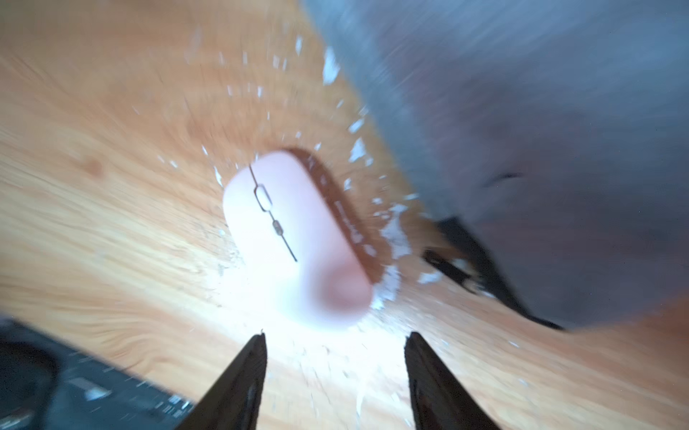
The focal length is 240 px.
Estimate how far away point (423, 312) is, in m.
0.16
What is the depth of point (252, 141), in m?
0.17
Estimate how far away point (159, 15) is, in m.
0.17
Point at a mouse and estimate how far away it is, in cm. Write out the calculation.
Position in the image: (305, 266)
Opposite edges: (245, 167), (339, 328)
Size in the image = √((339 − 245)² + (328 − 167)²) = 186 px
Physical size ≈ 10.5 cm
Distance from the camera = focal length × physical size / size in the image = 240 × 10.5 / 186 = 13.5 cm
